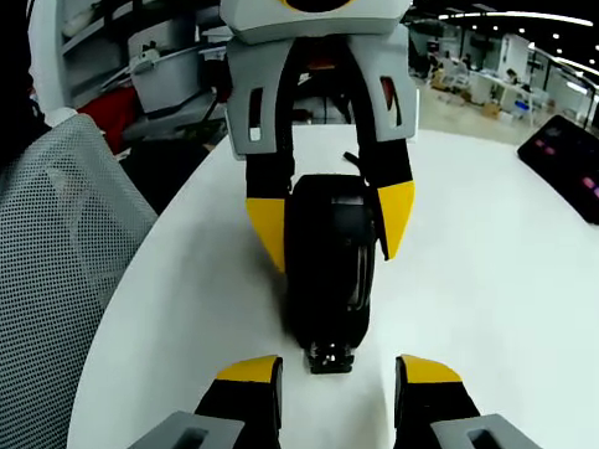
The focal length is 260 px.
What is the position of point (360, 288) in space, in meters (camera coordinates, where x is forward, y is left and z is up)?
(0.121, -0.029, -0.031)

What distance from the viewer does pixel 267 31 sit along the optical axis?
0.093m

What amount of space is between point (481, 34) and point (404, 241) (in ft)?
19.147

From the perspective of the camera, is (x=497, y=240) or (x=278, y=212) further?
(x=497, y=240)

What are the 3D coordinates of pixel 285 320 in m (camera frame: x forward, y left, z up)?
(0.172, 0.011, -0.065)

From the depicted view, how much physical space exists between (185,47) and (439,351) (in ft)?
4.450

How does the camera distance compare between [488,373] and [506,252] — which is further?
[506,252]

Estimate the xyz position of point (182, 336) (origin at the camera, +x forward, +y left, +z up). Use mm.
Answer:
(165, 86, -79)

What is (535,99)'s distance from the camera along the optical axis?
2490 millimetres

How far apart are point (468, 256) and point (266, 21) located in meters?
0.225

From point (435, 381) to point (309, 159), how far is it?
1.065 feet

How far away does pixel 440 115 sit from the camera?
2606 millimetres

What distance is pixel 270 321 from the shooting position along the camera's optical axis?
0.172 meters

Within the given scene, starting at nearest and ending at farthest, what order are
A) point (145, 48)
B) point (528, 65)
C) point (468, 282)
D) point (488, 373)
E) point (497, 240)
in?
point (488, 373) → point (468, 282) → point (497, 240) → point (145, 48) → point (528, 65)

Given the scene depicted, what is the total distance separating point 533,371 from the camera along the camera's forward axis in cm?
10.5

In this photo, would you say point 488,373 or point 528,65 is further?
point 528,65

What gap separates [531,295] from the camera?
0.151 metres

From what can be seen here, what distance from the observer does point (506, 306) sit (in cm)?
14.9

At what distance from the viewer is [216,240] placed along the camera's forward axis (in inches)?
9.48

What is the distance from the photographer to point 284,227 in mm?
141

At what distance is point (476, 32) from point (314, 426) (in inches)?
235.58

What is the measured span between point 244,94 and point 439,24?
5809 millimetres

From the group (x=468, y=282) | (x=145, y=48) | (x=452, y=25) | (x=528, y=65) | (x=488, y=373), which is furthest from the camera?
(x=452, y=25)
